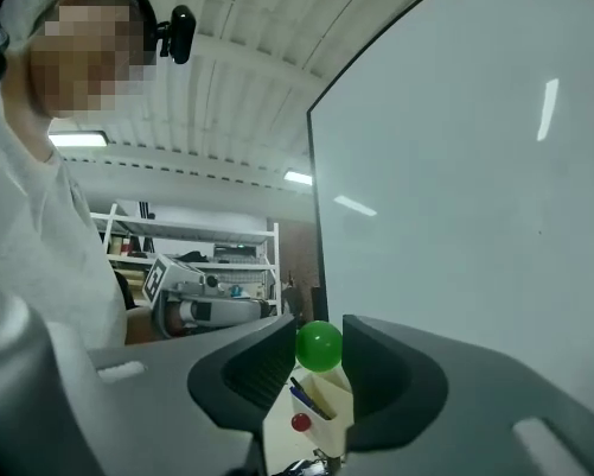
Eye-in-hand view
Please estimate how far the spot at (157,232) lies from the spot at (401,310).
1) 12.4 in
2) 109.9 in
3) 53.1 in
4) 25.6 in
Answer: 2
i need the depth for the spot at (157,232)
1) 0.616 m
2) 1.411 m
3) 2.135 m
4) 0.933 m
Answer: 3
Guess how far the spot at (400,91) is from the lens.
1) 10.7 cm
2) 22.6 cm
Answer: 2
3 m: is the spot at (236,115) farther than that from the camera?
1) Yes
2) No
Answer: 2
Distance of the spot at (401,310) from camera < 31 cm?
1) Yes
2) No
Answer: 1
